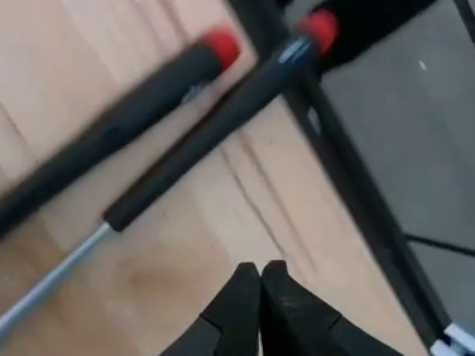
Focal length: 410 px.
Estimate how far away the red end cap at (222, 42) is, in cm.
15.5
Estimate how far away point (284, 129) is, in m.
0.16
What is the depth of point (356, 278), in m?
0.17
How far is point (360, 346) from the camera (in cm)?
6.4
